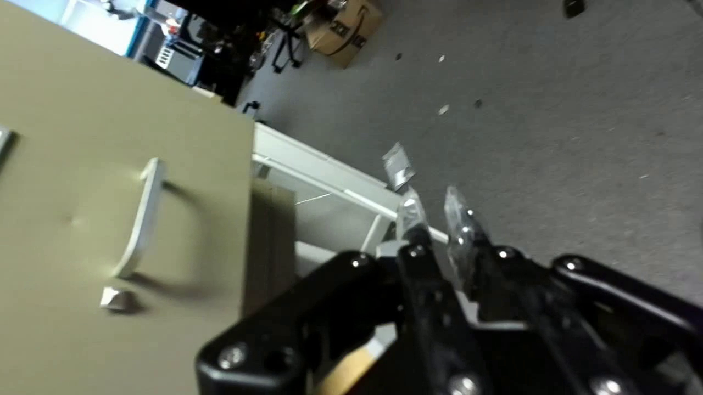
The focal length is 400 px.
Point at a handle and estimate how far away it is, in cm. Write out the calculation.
Pixel: (155, 170)
Edge pixels: (125, 277), (159, 159)
Span in the image = √((159 - 125)² + (277 - 159)²) = 123 px
Actual span ≈ 9.0 cm
Distance from the camera = focal length · actual span / span in the image = 400 · 9.0 / 123 = 29.3 cm
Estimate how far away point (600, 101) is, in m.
1.287
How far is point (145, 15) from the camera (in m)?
3.024
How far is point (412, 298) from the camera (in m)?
0.098
